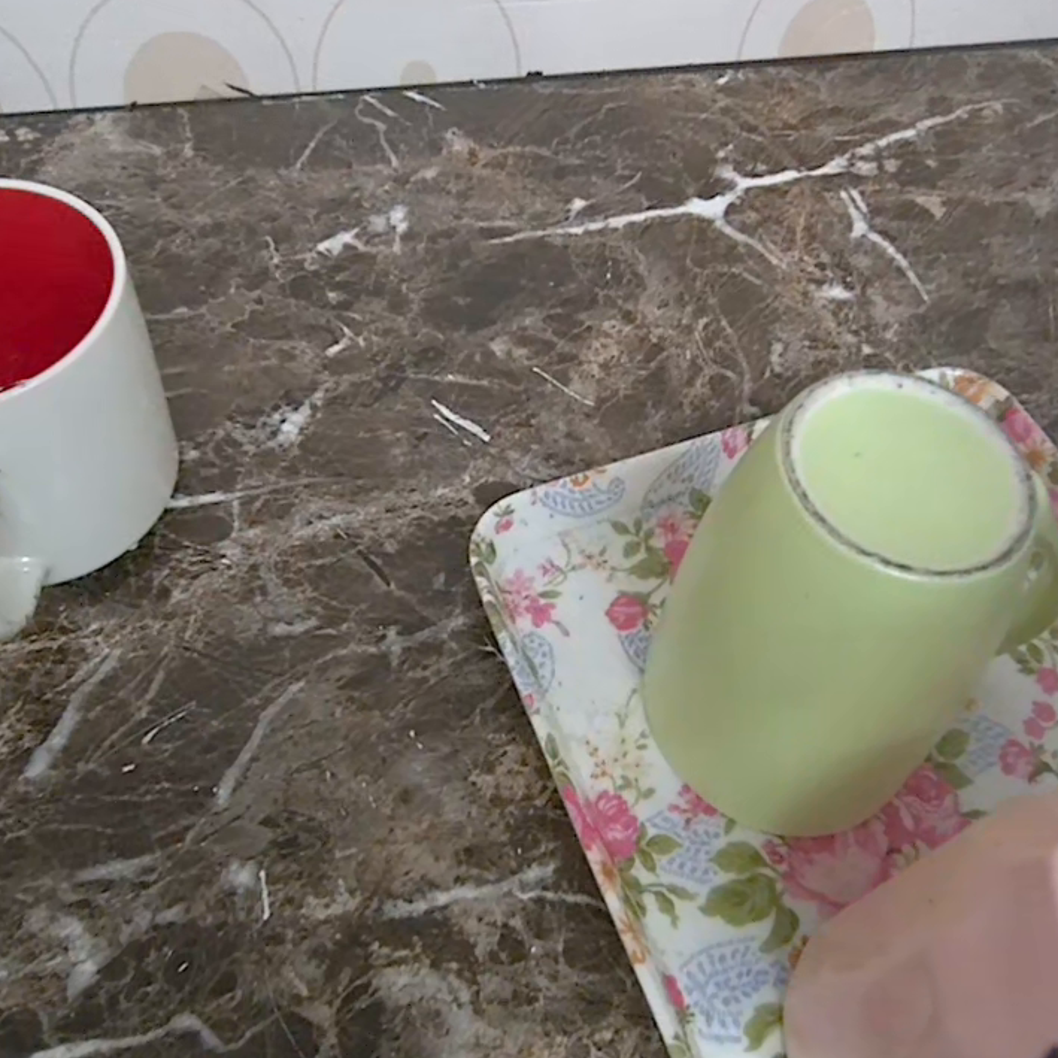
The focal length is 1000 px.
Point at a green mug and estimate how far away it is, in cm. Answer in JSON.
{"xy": [836, 611], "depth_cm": 21.5}
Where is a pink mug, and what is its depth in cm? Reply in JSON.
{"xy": [957, 1015], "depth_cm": 18.4}
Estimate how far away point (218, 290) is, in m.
0.387
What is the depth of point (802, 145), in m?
0.468
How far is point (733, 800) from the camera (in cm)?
27.7
